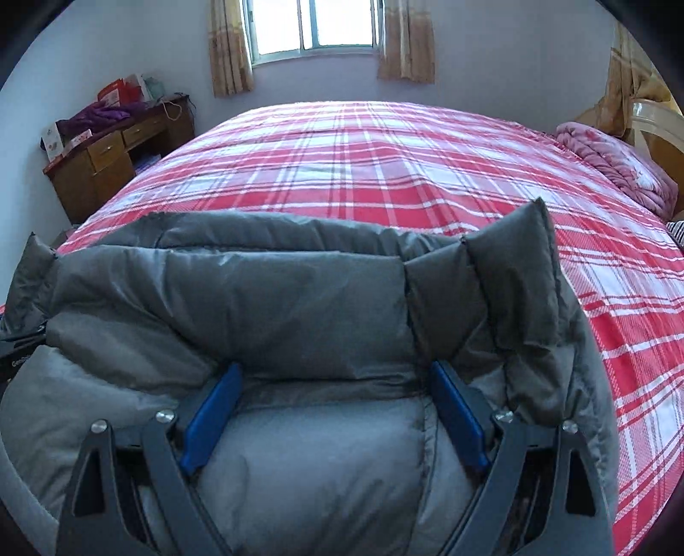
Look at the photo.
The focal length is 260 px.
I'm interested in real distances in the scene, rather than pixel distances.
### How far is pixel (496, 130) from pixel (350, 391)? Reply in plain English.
About 93.6 cm apart.

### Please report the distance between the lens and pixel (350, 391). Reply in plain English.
About 10.8 cm from the camera.

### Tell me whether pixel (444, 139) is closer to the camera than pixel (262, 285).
no

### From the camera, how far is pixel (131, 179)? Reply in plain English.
That's 118.5 cm.

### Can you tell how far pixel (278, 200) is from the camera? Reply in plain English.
I'd say 26.3 cm.

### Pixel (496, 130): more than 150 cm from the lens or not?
no

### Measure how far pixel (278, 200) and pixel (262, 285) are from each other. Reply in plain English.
It's about 18.3 cm.

